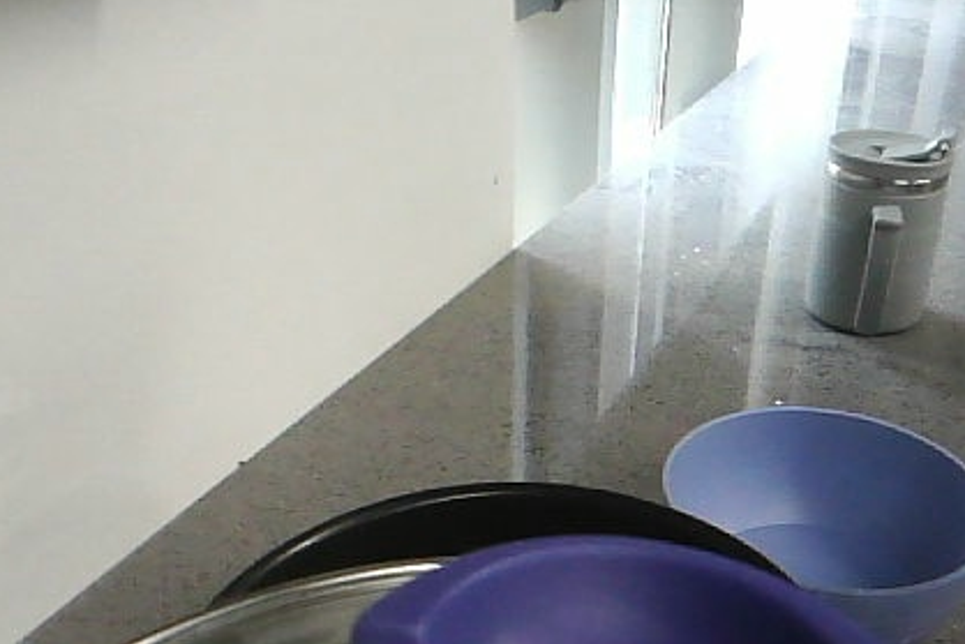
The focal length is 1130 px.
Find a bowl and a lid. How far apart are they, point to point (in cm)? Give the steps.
Bowl: pixel (864, 508), depth ≈ 57.0 cm
Lid: pixel (885, 155), depth ≈ 77.5 cm
Offset in the image plane ≈ 23.0 cm
Depth offset = 77.5 − 57.0 = 20.5 cm
Distance = √(offset in the image plane² + depth offset²) = √(23.0² + 20.5²) = 30.8 cm
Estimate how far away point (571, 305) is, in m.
0.810
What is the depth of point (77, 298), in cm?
46.6
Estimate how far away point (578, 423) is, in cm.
67.0
